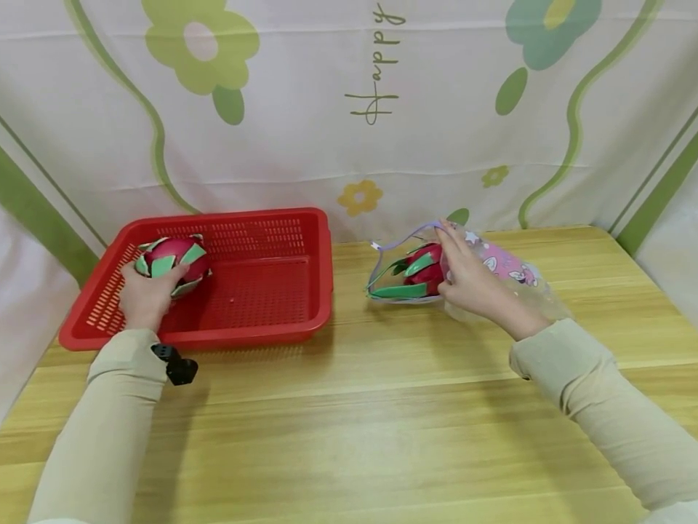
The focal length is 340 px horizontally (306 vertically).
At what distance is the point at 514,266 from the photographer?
510mm

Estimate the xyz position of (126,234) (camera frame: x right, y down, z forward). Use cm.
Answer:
(-36.5, -5.0, 55.5)

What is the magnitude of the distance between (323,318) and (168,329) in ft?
0.936

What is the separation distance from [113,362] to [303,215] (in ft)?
1.169

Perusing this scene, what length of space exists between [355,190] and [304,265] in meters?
0.178

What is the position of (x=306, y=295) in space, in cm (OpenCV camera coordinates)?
(-7.3, 6.3, 58.1)

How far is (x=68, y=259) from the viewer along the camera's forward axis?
1.933ft

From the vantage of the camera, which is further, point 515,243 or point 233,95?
point 515,243

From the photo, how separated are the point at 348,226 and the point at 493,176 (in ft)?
0.893

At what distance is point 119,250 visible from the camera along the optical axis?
1.759 feet

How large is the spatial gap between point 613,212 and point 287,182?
0.637 meters

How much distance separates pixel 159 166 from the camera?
20.51 inches

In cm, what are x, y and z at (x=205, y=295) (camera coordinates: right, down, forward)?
(-25.0, 6.5, 59.1)

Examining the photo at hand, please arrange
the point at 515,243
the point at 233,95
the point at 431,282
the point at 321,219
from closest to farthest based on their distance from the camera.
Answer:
the point at 233,95 → the point at 431,282 → the point at 321,219 → the point at 515,243

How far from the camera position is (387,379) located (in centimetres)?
47.2

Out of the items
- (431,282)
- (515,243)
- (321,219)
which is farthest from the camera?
(515,243)

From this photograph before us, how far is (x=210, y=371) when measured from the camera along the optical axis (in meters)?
0.492

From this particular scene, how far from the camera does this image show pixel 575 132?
1.700ft

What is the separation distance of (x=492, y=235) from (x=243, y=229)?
0.482m

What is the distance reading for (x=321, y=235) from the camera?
0.536 metres

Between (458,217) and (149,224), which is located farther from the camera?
(458,217)

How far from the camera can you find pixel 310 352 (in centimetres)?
50.8

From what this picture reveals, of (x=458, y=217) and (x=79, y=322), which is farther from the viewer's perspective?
(x=458, y=217)
